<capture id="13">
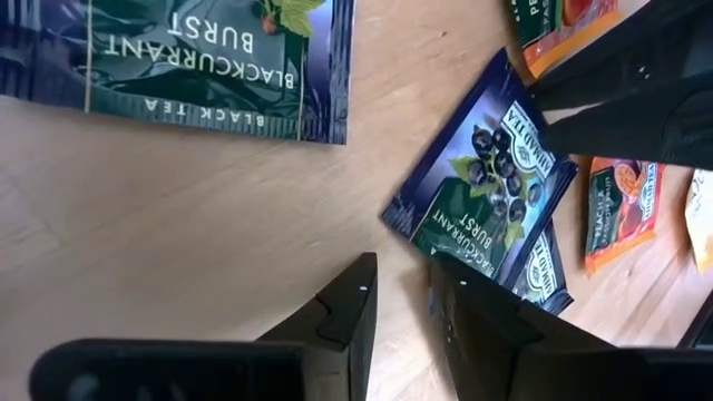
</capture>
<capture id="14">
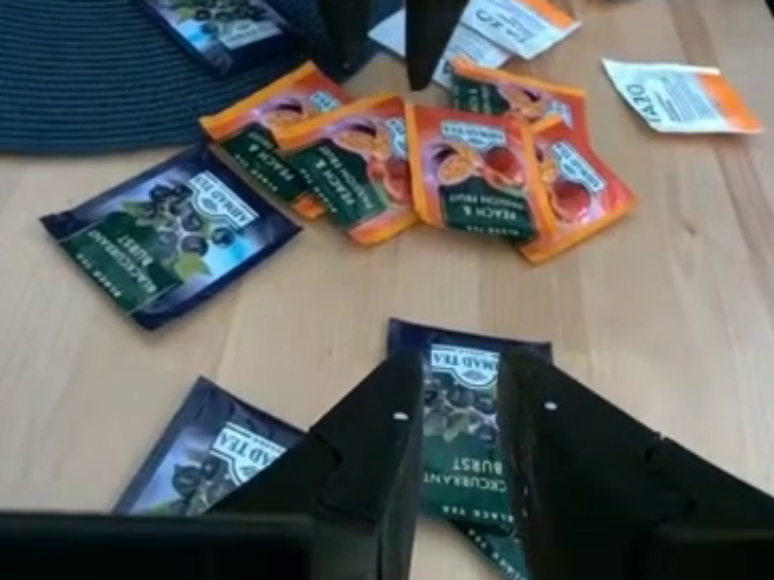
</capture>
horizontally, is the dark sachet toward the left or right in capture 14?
left

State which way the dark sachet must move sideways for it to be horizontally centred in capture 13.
left

